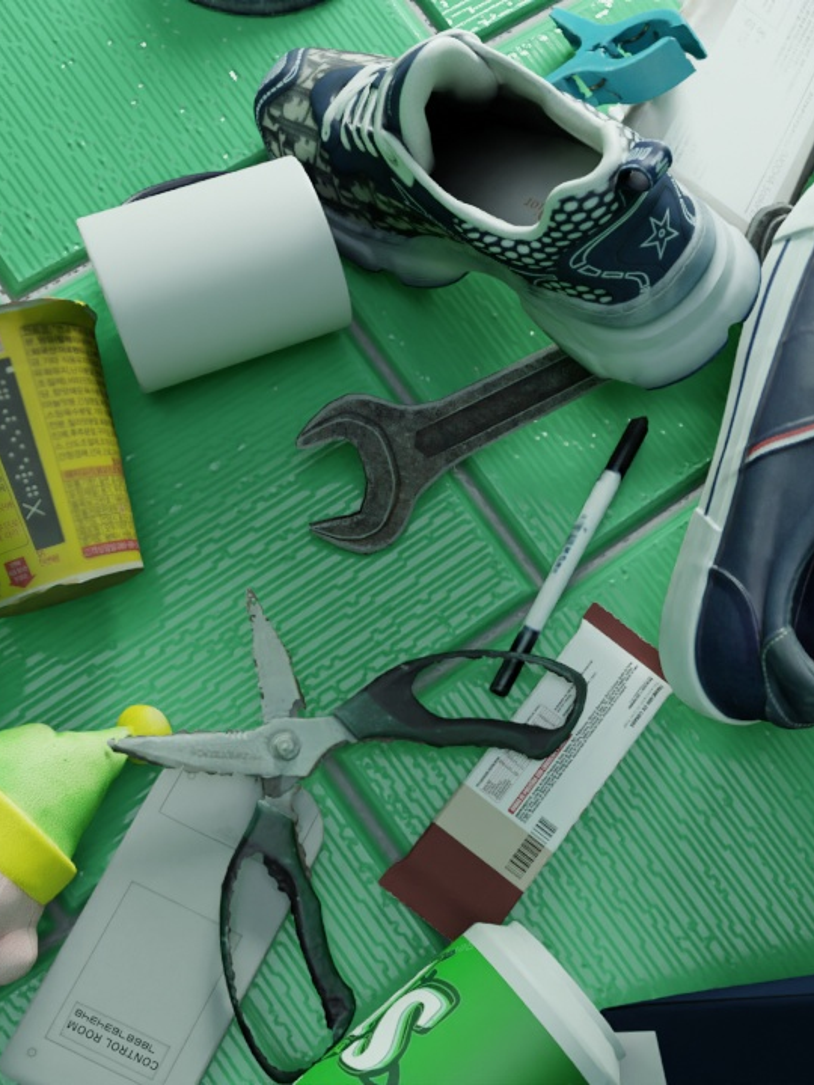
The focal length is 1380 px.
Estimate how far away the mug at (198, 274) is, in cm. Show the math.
Endpoints: (107, 307), (331, 234)
Physical span ≈ 10.6 cm
Apparent span = √((331 − 107)² + (307 − 234)²) = 236 px
Distance = focal length × physical span ÷ apparent span = 1380 × 10.6 ÷ 236 = 62.0 cm
